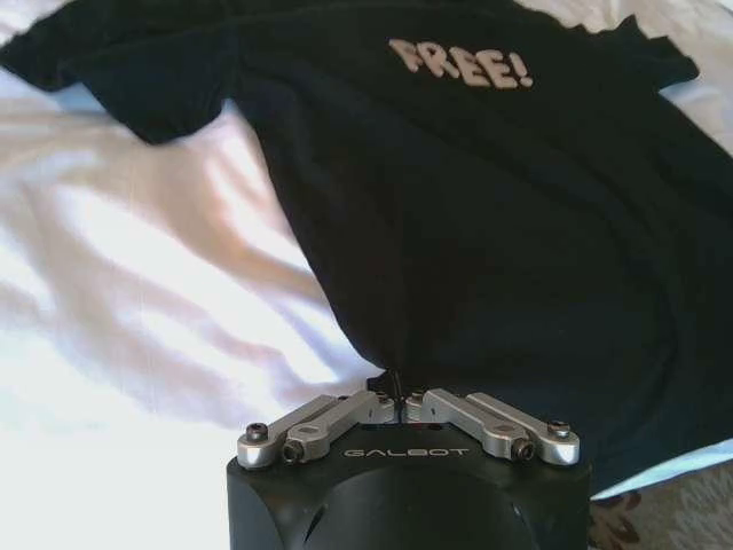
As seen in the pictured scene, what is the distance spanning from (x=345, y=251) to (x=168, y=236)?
0.11m

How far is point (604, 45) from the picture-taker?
56.6cm

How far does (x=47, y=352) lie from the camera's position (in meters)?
0.22

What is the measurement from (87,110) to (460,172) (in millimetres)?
282

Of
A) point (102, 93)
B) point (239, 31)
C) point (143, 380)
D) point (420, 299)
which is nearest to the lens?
point (143, 380)

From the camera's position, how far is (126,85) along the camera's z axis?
33.8 centimetres

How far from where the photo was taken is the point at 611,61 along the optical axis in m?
0.53

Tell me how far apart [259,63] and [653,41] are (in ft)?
1.76

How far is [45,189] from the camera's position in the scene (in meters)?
0.27

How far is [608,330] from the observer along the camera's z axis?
31.9 centimetres

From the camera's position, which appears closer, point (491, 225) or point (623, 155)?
point (491, 225)

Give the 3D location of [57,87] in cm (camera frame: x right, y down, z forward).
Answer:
(-22.8, -14.2, 32.7)

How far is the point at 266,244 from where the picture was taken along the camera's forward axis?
0.29 metres

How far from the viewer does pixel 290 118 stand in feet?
1.14

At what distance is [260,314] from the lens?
26.5cm

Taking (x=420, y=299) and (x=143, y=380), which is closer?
(x=143, y=380)

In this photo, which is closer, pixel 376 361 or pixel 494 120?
pixel 376 361

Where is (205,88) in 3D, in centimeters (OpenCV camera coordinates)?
(-13.0, -15.3, 35.5)

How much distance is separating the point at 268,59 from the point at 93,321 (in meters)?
0.25

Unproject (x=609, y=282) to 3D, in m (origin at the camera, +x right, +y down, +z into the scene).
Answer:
(0.181, 0.001, 0.338)

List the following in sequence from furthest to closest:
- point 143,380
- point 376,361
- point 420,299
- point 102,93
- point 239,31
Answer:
point 239,31 → point 102,93 → point 420,299 → point 376,361 → point 143,380

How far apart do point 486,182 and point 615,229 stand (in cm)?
11.4

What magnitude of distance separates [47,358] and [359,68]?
0.32 metres
